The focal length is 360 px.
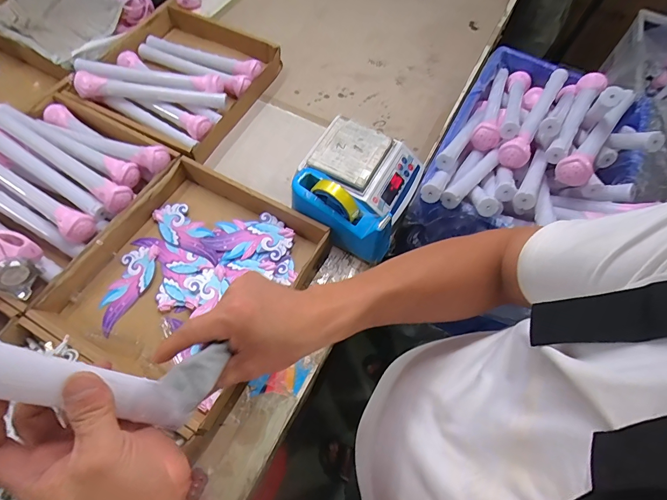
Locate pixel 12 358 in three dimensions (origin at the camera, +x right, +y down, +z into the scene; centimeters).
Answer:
(-18.3, 6.2, 20.4)

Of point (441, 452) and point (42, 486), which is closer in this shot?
point (42, 486)

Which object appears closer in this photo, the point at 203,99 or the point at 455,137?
the point at 455,137

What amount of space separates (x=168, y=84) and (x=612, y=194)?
3.082 feet

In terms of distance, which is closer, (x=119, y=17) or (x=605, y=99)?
(x=605, y=99)

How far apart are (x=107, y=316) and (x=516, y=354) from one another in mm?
628

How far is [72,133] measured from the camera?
2.434 ft

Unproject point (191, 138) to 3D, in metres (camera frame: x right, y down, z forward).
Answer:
(-0.307, -0.243, 0.779)

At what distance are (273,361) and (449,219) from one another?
49.8 cm

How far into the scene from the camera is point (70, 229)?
0.613 m

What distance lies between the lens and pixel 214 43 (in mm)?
966

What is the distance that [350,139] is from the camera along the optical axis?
72.8 cm

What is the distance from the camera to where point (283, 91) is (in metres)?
0.903

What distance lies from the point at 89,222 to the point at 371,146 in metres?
0.541

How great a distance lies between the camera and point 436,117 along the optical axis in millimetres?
887

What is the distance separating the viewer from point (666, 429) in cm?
15.8

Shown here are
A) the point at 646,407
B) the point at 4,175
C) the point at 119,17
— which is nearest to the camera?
the point at 646,407

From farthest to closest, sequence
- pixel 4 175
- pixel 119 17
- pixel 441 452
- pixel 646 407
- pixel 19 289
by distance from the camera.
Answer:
pixel 119 17 → pixel 4 175 → pixel 19 289 → pixel 441 452 → pixel 646 407

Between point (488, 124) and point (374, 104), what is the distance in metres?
0.295

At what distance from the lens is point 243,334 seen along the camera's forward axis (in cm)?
24.8

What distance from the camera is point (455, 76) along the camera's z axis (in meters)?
0.900

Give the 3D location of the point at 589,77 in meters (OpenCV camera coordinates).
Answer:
(0.567, -0.382, 0.801)

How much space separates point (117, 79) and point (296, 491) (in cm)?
122.0
